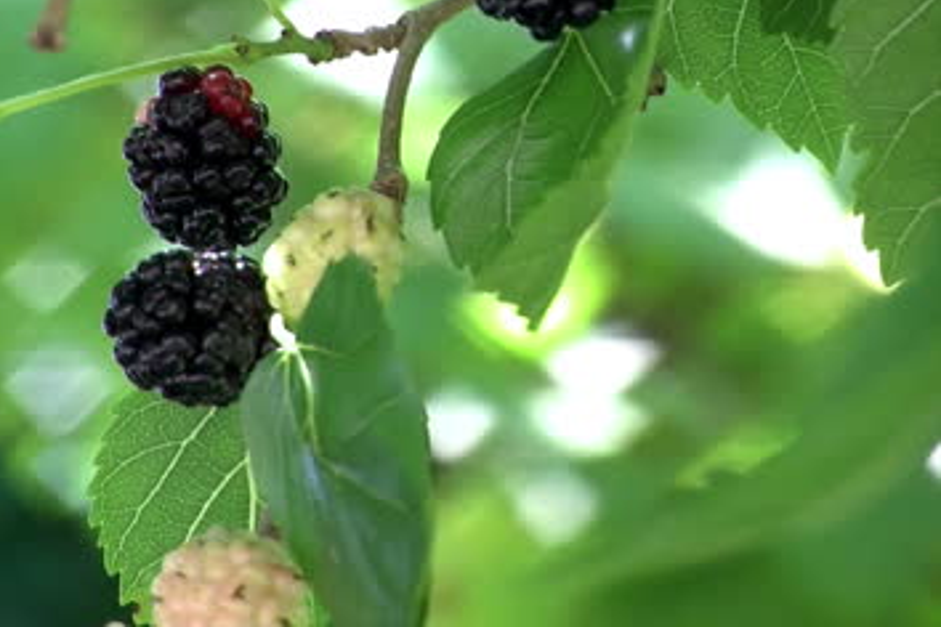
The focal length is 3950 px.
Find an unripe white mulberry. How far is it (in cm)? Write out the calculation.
Pixel: (333, 243)
Edges: (269, 282), (400, 208)
Apparent size = sqrt((400 - 269)**2 + (282 - 208)**2) = 150 px
Real size ~ 1.5 cm
Distance = focal length * real size / apparent size = 3950 * 1.5 / 150 = 39.5 cm
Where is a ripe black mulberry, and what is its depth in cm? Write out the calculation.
Pixel: (206, 160)
Edges: (187, 67), (224, 248)
Apparent size = sqrt((224 - 187)**2 + (248 - 67)**2) = 185 px
Real size ~ 1.9 cm
Distance = focal length * real size / apparent size = 3950 * 1.9 / 185 = 40.6 cm
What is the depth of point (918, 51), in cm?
39.2
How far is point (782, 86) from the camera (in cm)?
41.6
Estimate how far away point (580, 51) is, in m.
0.395
